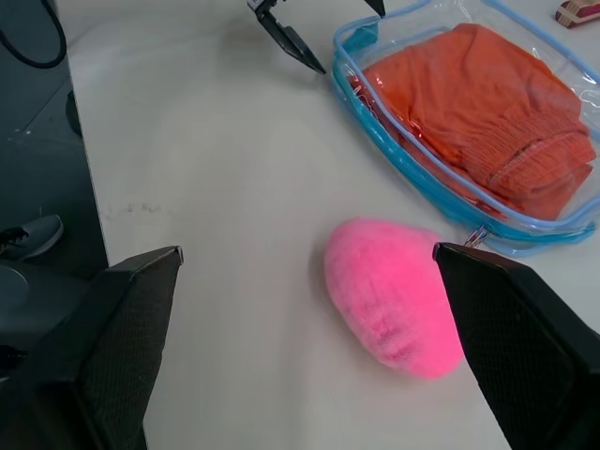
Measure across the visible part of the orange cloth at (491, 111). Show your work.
Real span ≈ 18.3 cm
Edge pixels: (407, 47), (583, 181)
Span in the image = √((583 − 407)² + (181 − 47)²) = 221 px
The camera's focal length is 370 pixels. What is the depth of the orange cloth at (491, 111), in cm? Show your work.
Distance = focal length × real span ÷ span in the image = 370 × 18.3 ÷ 221 = 30.6 cm
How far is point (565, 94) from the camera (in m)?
0.309
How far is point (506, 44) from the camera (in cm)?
33.5
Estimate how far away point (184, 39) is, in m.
0.361
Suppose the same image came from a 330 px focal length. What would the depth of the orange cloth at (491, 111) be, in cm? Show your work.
Distance = focal length × real span ÷ span in the image = 330 × 18.3 ÷ 221 = 27.3 cm
